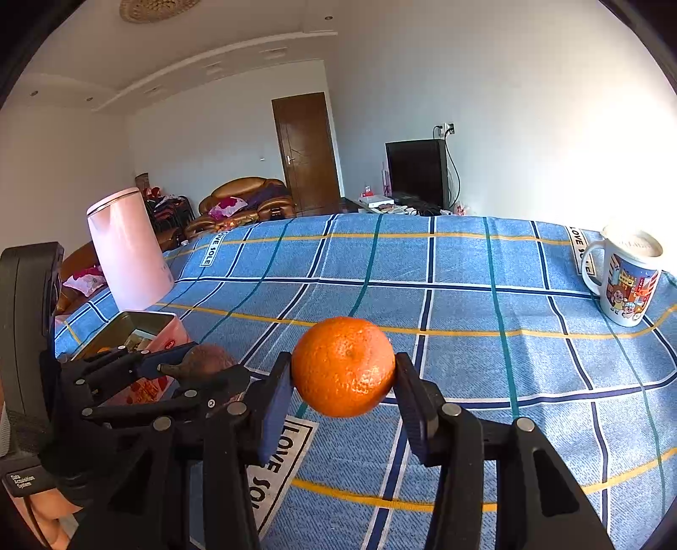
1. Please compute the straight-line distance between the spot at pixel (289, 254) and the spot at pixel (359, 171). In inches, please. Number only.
130.5
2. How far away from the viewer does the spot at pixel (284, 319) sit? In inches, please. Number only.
11.3
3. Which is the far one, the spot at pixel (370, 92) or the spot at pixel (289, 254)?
spot at pixel (370, 92)
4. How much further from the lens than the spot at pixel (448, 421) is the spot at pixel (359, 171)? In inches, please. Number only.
126.5
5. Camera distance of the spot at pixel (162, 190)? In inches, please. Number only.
131.9
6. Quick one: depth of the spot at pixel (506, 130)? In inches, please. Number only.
35.3
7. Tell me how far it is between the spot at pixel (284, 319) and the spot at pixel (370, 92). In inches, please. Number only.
112.1
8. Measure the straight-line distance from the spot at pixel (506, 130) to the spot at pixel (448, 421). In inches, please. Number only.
55.2
